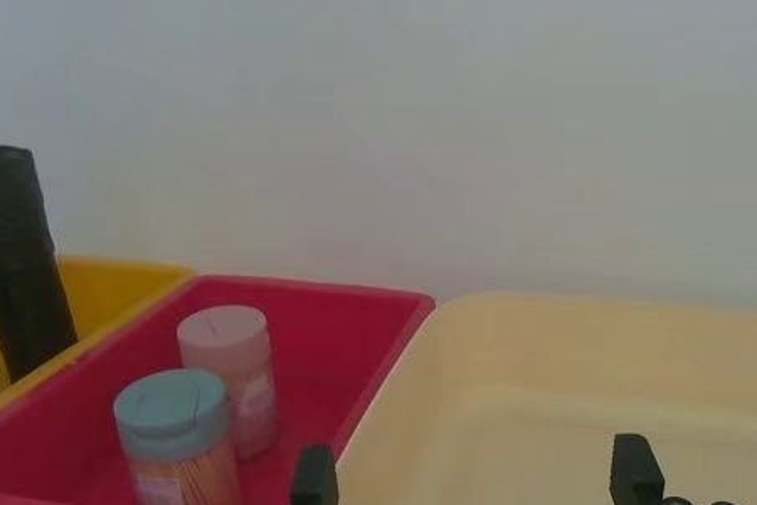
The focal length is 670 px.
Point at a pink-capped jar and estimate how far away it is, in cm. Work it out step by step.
Position in the image: (224, 339)
Edges: (218, 307), (243, 459)
Size in pixels = sqrt((243 - 218)^2 + (459 - 307)^2) = 154 px
Real size ≈ 9.1 cm
Distance from the camera = focal length * real size / size in pixels = 670 * 9.1 / 154 = 39.6 cm
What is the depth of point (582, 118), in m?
0.484
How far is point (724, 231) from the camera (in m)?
0.494
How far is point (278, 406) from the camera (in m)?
0.451
